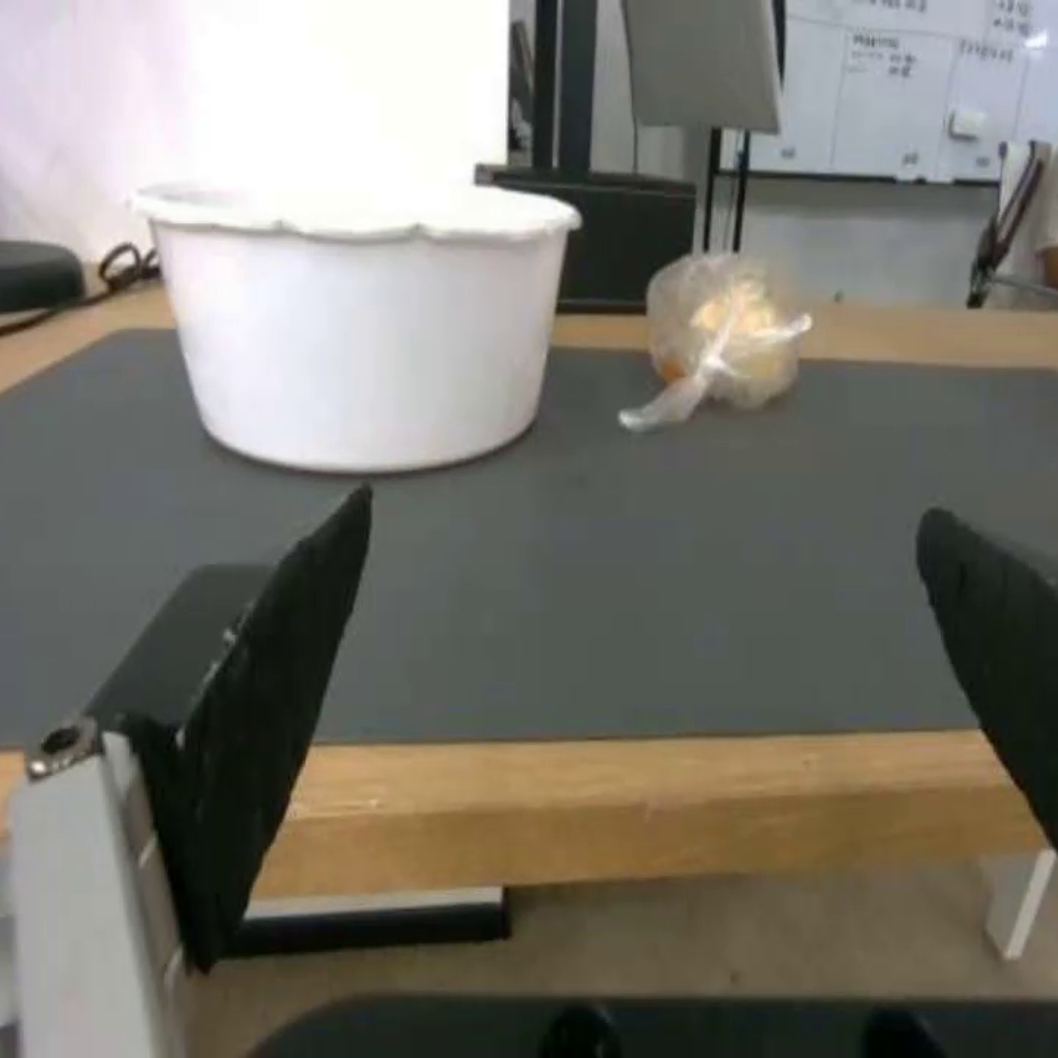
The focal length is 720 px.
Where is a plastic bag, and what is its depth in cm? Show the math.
Position in the image: (722, 328)
Opposite edges: (649, 335), (797, 368)
Span in pixels = sqrt((797 - 649)**2 + (368 - 335)**2) = 152 px
True span ~ 9.6 cm
Depth = focal length * true span / span in pixels = 720 * 9.6 / 152 = 45.5 cm
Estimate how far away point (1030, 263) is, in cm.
202.7
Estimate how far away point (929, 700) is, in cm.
23.8
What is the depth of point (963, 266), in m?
3.16
